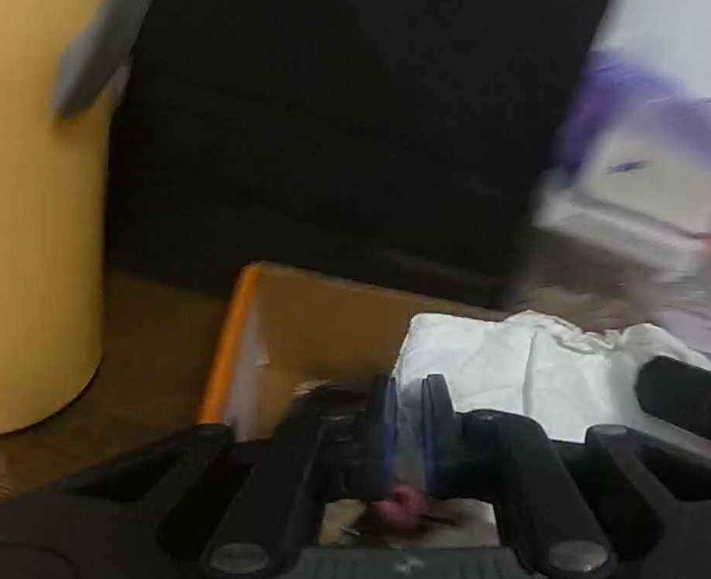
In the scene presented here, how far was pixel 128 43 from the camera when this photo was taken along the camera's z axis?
0.160 metres

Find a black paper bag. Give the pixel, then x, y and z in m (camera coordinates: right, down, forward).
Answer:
(377,39), at (0.010, -0.132, 0.288)

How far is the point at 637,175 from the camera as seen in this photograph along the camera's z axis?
0.270 m

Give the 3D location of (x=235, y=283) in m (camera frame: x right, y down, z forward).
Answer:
(-0.077, -0.003, 0.368)

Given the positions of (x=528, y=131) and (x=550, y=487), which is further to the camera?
(x=528, y=131)

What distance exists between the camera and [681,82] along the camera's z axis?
1.261 ft

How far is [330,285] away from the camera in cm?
30.1

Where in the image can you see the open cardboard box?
[236, 341]

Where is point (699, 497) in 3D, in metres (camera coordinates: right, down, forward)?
(0.051, 0.032, 0.072)

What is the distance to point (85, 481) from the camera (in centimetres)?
7.7

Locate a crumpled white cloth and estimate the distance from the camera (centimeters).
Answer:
[531, 372], 17.1 centimeters

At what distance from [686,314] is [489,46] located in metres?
0.280

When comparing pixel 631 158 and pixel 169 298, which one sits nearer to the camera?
pixel 631 158

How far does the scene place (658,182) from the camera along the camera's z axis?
0.272m

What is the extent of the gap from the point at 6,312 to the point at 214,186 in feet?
0.526

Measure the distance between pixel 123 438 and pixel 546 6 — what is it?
31.0 cm

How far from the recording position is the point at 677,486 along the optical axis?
0.248 ft

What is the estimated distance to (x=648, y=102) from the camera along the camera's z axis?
0.250 metres

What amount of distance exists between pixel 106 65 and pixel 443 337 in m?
0.138

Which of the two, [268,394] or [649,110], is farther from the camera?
[268,394]
